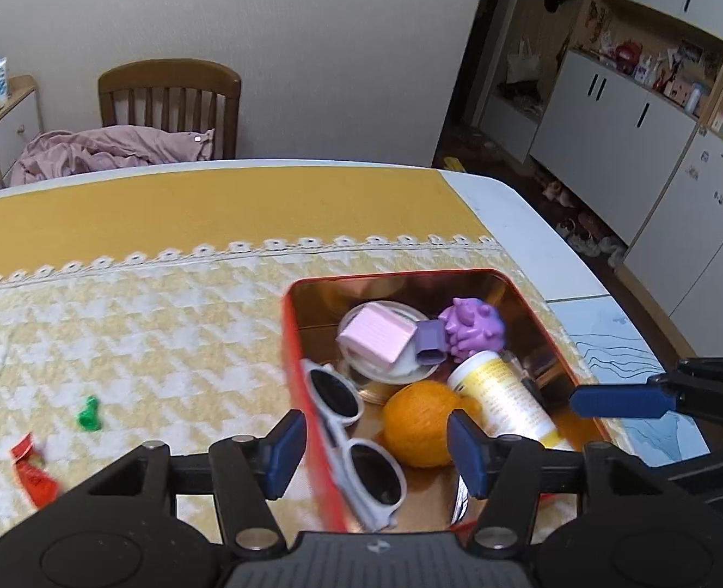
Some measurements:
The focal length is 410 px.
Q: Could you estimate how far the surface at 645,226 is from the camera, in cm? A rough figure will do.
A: 171 centimetres
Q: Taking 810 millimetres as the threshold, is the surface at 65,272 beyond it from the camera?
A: nope
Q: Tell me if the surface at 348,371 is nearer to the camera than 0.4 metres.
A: yep
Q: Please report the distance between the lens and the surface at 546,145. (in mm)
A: 2325 millimetres
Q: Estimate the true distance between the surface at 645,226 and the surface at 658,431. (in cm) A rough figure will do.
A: 188 centimetres
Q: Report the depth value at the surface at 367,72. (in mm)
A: 1107 millimetres
